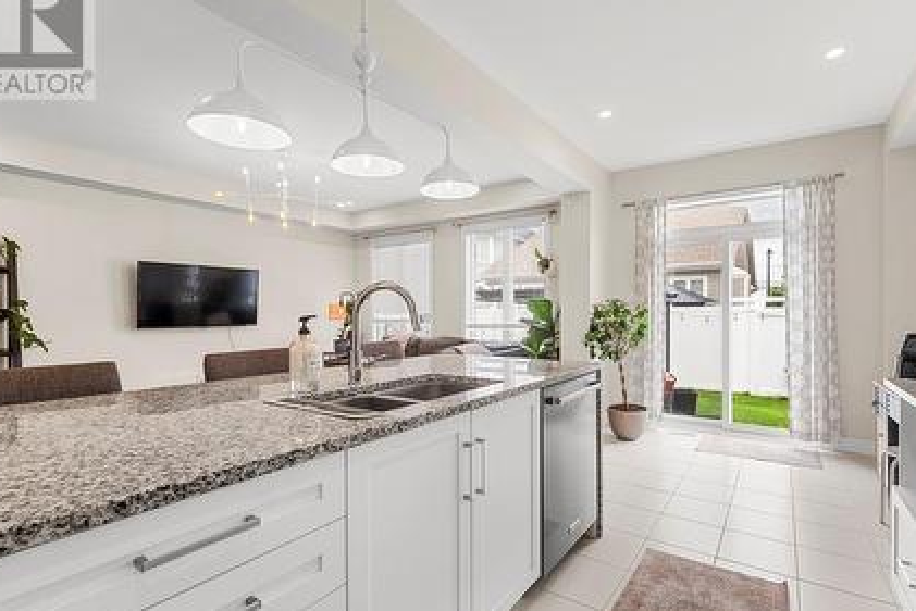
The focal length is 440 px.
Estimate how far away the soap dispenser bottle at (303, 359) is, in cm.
167.8
